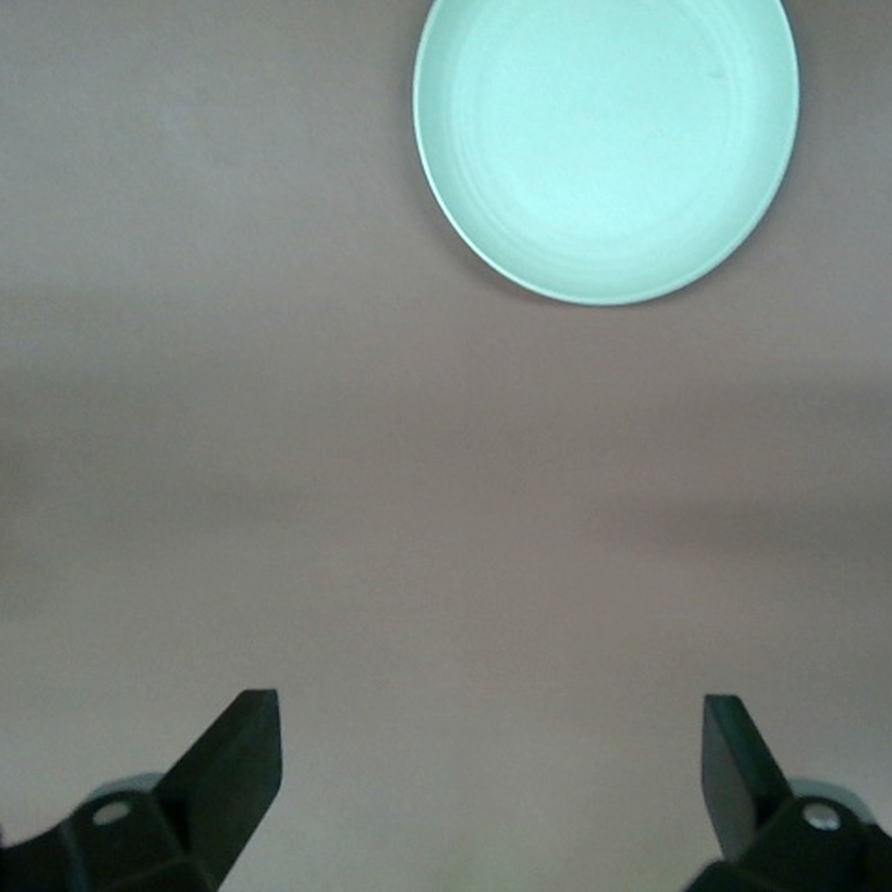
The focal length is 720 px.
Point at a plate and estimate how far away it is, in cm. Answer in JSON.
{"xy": [604, 140], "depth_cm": 44.6}
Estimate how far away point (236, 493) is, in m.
0.52
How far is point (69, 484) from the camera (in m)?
0.52
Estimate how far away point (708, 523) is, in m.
0.51
